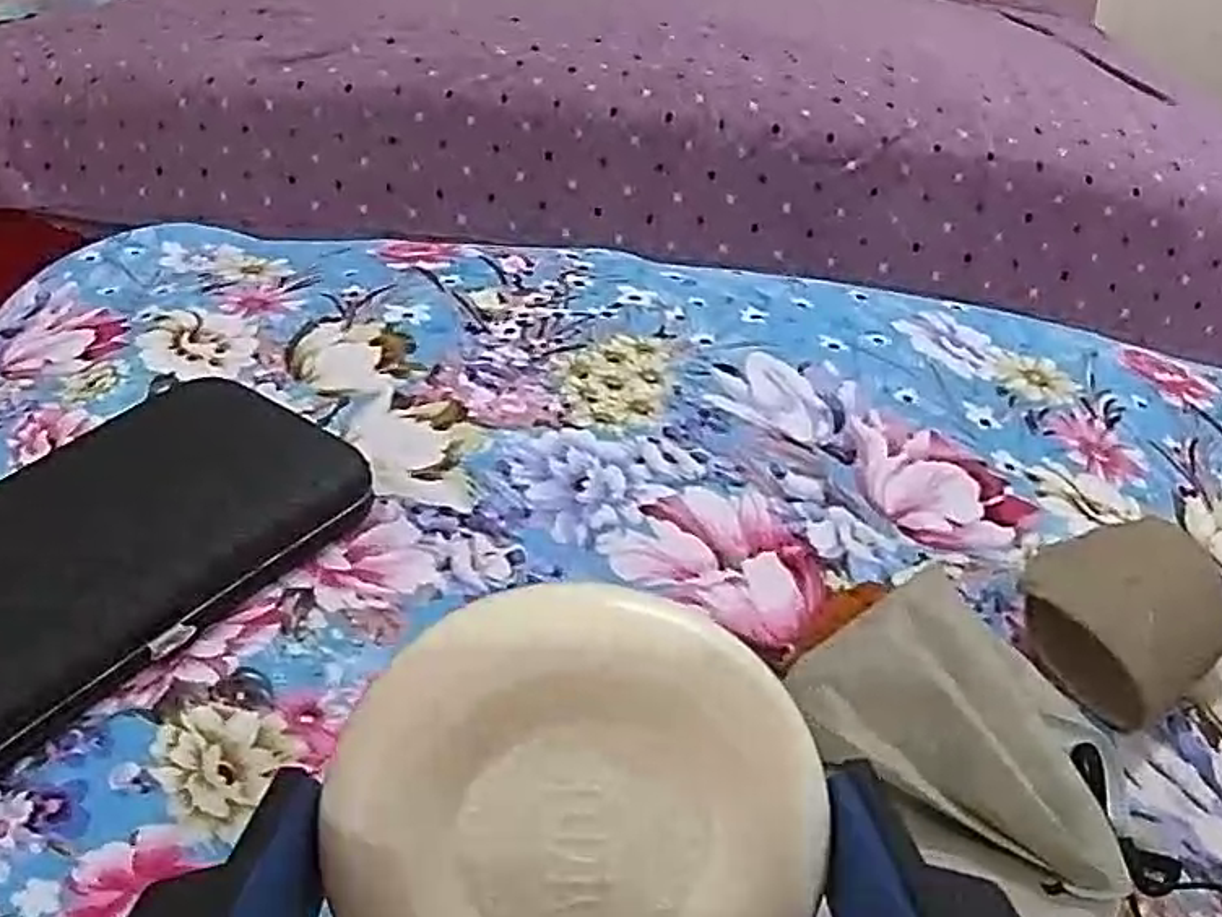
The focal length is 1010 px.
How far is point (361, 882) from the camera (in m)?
0.103
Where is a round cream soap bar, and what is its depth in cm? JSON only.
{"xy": [571, 838], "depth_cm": 10.3}
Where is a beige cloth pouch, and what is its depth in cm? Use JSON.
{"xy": [961, 724], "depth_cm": 18.0}
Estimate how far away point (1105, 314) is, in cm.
85.0
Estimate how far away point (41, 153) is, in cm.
92.8
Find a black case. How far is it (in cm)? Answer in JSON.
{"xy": [83, 594], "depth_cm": 21.9}
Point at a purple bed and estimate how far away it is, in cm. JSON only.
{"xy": [603, 106], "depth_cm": 84.8}
